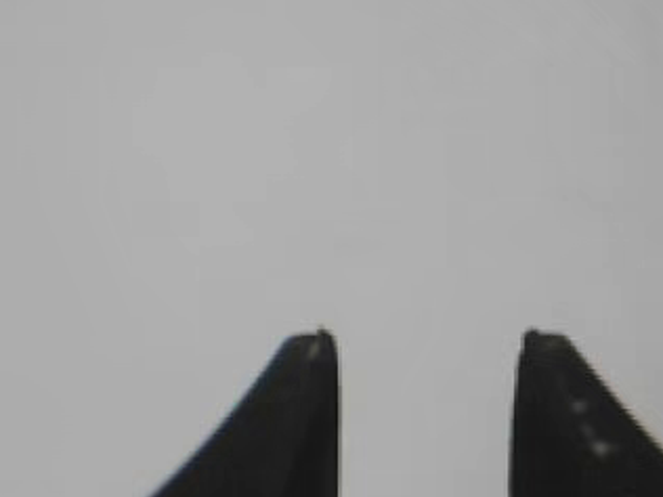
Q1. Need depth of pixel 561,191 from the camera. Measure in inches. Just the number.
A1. 17.0

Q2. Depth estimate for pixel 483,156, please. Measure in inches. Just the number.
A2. 17.5

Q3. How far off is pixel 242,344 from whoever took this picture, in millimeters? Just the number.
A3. 389

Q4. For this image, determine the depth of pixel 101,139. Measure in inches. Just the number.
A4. 17.9

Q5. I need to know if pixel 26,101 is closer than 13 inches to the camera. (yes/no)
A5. no

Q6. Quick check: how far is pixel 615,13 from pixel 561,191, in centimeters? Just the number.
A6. 12.6

